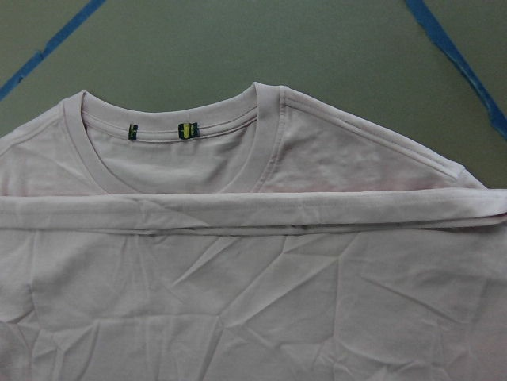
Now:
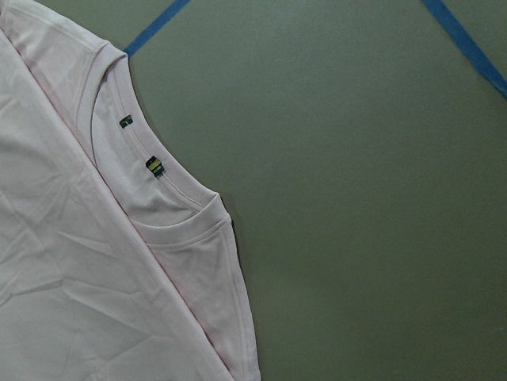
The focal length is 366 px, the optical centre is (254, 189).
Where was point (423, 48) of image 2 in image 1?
[371, 15]
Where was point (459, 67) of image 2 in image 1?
[405, 35]
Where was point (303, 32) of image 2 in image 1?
out of view
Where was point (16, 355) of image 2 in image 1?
out of view
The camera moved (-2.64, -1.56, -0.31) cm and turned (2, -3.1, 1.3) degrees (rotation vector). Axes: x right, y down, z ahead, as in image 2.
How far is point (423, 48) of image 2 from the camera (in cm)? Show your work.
Same point in image 1: (371, 15)
Lens distortion: small
Corrected for the turn = (371, 15) rotated by (-2, 3.1, -1.3) degrees = (387, 25)
Disparity in x = 387 - 423 = -36 px
Pixels from centre = 387 - 254 = 133 px
Depth = (focal length × move right - pixels from centre × move ahead) / disparity = (366 × (-2.64) - 133 × (-0.31)) / (-36) = (-966.24 - (-41.23)) / (-36) = -925.01 / (-36) = 25.7 cm
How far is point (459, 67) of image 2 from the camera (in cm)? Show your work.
Same point in image 1: (405, 35)
Lens distortion: small
Corrected for the turn = (405, 35) rotated by (-2, 3.1, -1.3) degrees = (423, 43)
Disparity in x = 423 - 459 = -36 px
Pixels from centre = 423 - 254 = 169 px
Depth = (focal length × move right - pixels from centre × move ahead) / disparity = (366 × (-2.64) - 169 × (-0.31)) / (-36) = (-966.24 - (-52.39)) / (-36) = -913.85 / (-36) = 25.4 cm
